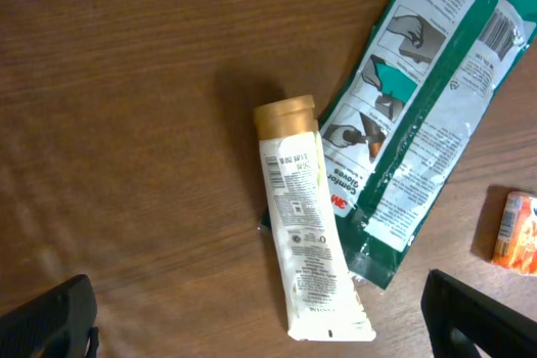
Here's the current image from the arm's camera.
Looking from the small orange tissue pack in the image, is the green packet up or down?
up
Which way along the left-right axis of the frame is the hand from the green packet?
left
Picture-wise, does getting the small orange tissue pack to the gold cap at (283,117) require moving it down or up?
up
Moving the small orange tissue pack horizontally to reach the gold cap at (283,117): right or left?
left
In the wrist camera image, does the barcode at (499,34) need to be moved right or left to be at the gold cap at (283,117)?
left
